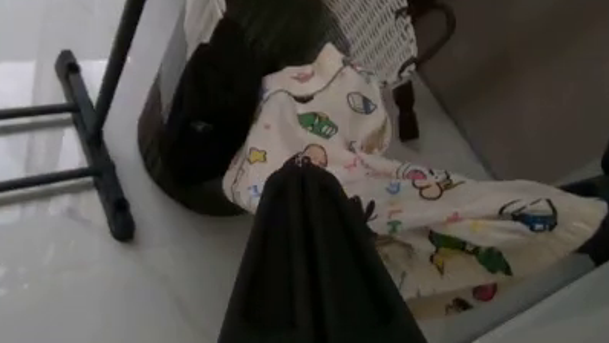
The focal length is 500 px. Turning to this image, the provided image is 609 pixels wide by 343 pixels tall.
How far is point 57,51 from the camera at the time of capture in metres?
0.995

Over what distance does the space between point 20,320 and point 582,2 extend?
1.406 metres

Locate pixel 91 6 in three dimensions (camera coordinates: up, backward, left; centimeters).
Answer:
(37.7, -110.6, 49.2)

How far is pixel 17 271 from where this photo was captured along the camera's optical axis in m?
0.737

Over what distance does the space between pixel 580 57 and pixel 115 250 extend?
1.204 m

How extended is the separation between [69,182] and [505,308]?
103.0cm

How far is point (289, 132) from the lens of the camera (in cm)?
51.8

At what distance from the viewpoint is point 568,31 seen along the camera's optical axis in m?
1.333

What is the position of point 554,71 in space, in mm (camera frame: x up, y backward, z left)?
(259, -1373, -643)

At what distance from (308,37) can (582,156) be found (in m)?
0.818

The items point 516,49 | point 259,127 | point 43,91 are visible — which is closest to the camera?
point 259,127

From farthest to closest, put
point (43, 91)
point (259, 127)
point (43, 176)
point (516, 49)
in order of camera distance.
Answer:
1. point (516, 49)
2. point (43, 91)
3. point (43, 176)
4. point (259, 127)

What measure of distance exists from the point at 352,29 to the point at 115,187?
51.8 centimetres

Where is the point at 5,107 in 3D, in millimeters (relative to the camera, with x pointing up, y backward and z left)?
(118, -870, 555)

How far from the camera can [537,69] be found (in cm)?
140.1

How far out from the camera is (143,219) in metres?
0.898

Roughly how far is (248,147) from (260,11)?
59.6 centimetres

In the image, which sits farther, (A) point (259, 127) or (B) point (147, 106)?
(B) point (147, 106)

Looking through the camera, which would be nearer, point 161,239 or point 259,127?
point 259,127

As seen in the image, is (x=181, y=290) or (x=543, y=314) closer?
(x=181, y=290)

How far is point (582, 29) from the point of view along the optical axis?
4.304 ft

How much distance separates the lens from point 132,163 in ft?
3.110

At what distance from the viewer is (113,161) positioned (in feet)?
3.050
